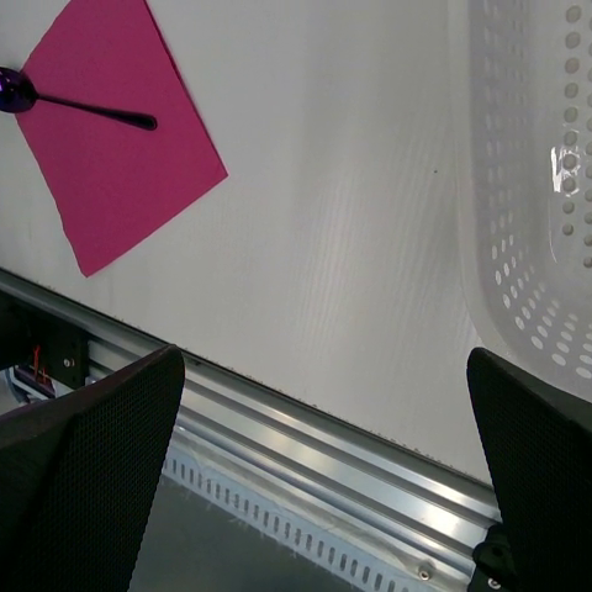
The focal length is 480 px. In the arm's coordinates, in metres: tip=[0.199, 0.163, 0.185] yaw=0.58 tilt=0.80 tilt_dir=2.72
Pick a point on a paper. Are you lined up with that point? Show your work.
Paper: at (120, 179)
Spot straight below the gripper: (463, 269)
Gap right in the picture: about -0.299 m
Gap up in the picture: about 0.053 m
Picture right, in the arm's axes = (cos(yaw), sin(yaw)) = (cos(0.58), sin(0.58)) = (0.836, 0.548)
Picture up, in the arm's axes = (-sin(yaw), cos(yaw)) = (-0.548, 0.836)
Move = gap right * picture right + gap up * picture up = -0.299 * (0.836, 0.548) + 0.053 * (-0.548, 0.836) = (-0.279, -0.120) m
Target = tip + move = (0.199, 0.163) + (-0.279, -0.120) = (-0.080, 0.043) m
Length of the move = sqrt((-0.279)^2 + (-0.120)^2) = 0.304 m
Lined up (within 0.02 m)? 0.304 >= 0.02, so no
